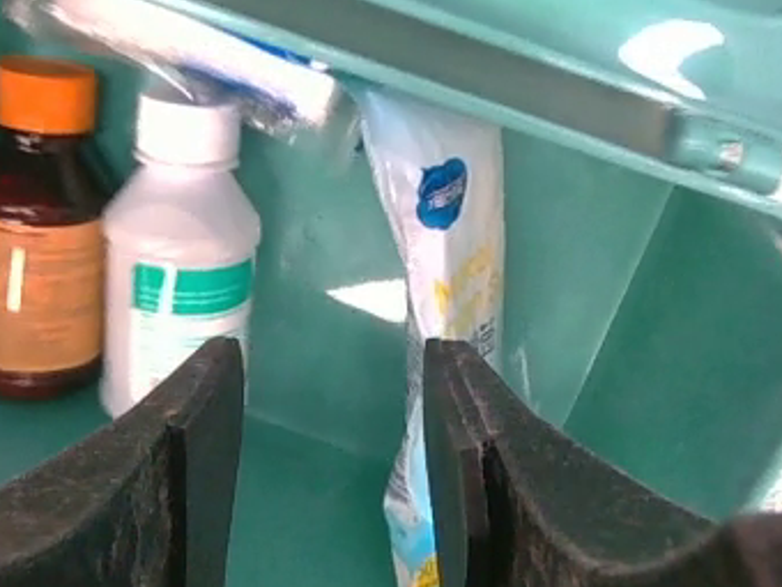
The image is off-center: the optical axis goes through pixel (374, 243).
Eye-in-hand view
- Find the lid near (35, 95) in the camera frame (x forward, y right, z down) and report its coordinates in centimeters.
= 25.4, -9.6, -4.2
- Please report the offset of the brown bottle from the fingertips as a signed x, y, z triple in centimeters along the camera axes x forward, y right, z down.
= 11.1, -9.2, -1.6
